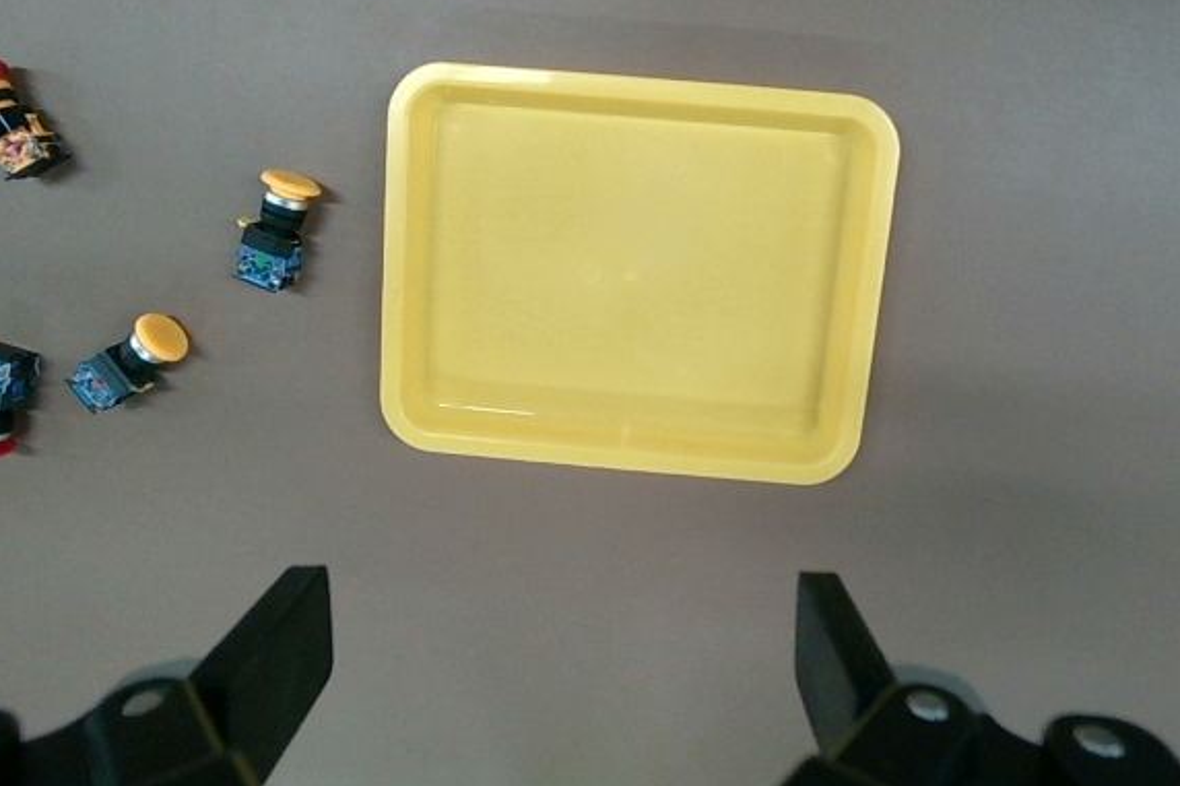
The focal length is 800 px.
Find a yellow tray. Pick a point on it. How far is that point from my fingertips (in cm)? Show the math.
Where the fingertips would meet: at (573, 590), depth ≈ 16.4 cm
Yellow tray: at (642, 269), depth ≈ 56.3 cm
Ahead = object depth - fingertip depth = 56.3 - 16.4 = 39.9 cm
Right of the fingertips ≈ 2.2 cm
Down from the fingertips ≈ -8.2 cm
Straight-line distance = √(ahead² + right² + down²) = √(39.9² + 2.2² + (-8.2)²) = 40.8 cm
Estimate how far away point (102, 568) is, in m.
0.62
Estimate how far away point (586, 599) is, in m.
0.61
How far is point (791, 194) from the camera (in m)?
0.55
